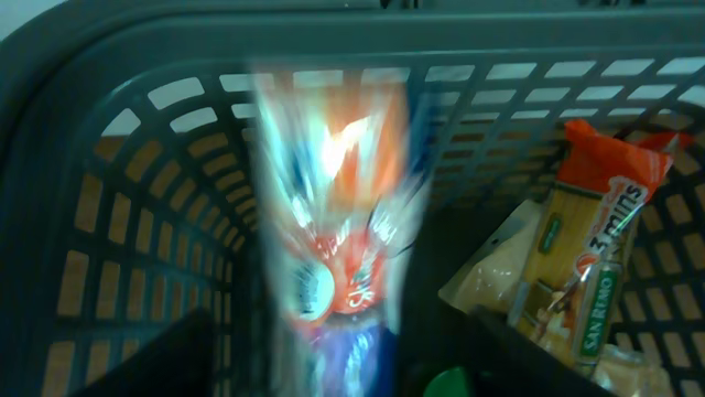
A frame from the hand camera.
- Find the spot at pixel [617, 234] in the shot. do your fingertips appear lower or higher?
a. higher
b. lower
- b
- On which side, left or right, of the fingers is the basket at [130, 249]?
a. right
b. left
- b
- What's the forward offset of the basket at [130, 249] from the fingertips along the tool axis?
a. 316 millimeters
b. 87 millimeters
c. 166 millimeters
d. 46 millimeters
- b
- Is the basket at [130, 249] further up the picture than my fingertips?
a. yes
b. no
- a
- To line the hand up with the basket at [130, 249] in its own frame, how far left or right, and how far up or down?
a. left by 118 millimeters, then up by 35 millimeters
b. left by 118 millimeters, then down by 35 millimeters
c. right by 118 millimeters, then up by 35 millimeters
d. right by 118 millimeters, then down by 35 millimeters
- b
